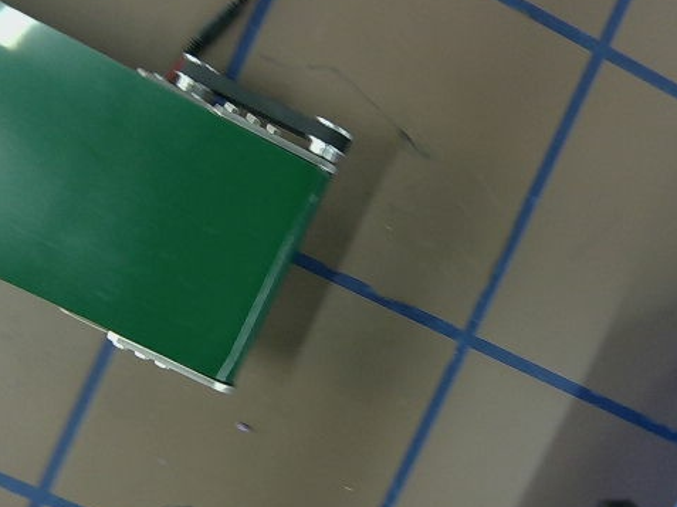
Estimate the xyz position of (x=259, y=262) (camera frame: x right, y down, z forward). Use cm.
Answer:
(-5.0, 0.5, 41.1)

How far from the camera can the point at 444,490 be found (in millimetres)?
503

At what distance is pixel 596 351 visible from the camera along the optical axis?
1.664ft

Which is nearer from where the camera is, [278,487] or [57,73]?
[57,73]

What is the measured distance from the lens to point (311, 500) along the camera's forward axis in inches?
19.47

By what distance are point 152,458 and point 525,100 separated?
38.5 centimetres

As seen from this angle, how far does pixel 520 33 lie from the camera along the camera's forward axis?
0.49 meters

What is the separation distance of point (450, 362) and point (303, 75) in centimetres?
24.0

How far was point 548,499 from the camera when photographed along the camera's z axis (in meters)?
0.51

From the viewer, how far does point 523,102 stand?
1.618 feet

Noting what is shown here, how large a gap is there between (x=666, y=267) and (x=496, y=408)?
6.78 inches

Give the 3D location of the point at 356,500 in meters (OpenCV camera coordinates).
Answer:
(0.014, 0.189, 0.497)

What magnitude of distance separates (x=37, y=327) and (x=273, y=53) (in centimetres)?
26.0

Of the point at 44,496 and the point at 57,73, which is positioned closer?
the point at 57,73

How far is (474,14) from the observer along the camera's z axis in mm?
487

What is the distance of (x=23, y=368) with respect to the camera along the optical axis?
473mm

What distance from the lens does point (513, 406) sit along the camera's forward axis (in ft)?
1.65

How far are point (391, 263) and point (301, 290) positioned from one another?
2.74 inches

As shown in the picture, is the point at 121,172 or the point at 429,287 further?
the point at 429,287

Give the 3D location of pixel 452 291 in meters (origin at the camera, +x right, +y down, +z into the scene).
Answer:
(0.086, 0.029, 0.495)

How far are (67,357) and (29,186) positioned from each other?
13.9 centimetres
